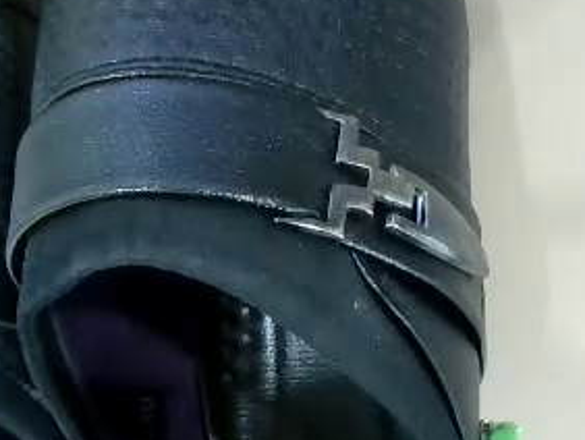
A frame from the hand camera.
**Question:** Relative to the camera, is pixel <276, 355> farther off than the buckled shoe at <252, 32>? Answer yes or no.
**Answer:** yes

**Question:** Distance of pixel <422, 28> from the lens, in inches?
**Answer:** 5.4

**Question:** Check whether pixel <459, 44> lies at a greater depth than pixel <110, 17>. Answer yes or no.
**Answer:** yes

**Question:** what is distance of pixel <335, 138> to the camera
Use inches.
**Answer:** 4.6

